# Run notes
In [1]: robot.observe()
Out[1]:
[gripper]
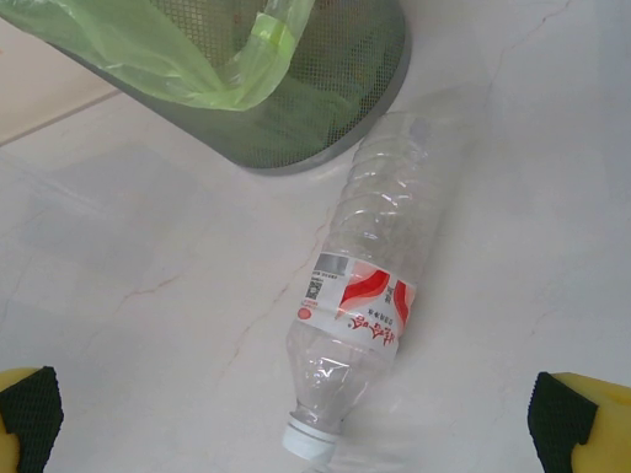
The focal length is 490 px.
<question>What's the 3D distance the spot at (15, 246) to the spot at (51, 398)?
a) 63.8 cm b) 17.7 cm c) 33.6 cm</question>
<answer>a) 63.8 cm</answer>
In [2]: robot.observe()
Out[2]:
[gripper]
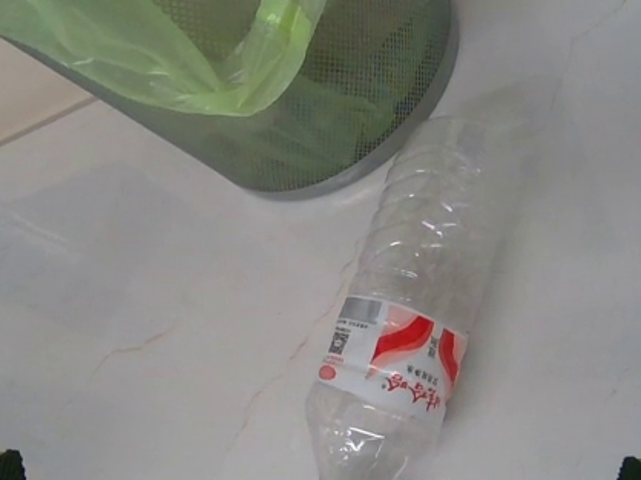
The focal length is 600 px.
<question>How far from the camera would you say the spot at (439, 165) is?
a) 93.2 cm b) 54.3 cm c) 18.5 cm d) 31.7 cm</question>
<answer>d) 31.7 cm</answer>
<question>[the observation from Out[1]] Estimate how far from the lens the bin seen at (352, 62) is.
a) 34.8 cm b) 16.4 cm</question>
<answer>a) 34.8 cm</answer>
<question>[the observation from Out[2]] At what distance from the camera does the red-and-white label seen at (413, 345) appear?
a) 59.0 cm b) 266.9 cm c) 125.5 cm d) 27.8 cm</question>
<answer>d) 27.8 cm</answer>
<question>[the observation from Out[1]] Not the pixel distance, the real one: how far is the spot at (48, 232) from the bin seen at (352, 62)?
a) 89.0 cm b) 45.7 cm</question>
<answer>b) 45.7 cm</answer>
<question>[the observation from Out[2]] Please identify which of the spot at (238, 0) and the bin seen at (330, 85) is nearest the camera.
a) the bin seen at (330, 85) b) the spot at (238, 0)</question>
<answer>b) the spot at (238, 0)</answer>
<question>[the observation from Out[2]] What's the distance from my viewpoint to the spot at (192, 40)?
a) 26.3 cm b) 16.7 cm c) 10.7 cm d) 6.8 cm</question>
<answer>a) 26.3 cm</answer>
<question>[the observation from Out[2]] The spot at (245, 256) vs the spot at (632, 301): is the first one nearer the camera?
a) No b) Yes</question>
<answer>a) No</answer>
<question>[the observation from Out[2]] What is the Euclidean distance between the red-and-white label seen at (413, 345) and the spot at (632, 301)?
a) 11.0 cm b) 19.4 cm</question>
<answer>a) 11.0 cm</answer>
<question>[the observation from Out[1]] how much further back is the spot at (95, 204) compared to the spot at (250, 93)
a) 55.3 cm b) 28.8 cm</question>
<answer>b) 28.8 cm</answer>
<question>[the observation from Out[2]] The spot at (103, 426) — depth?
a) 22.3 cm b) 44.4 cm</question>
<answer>b) 44.4 cm</answer>
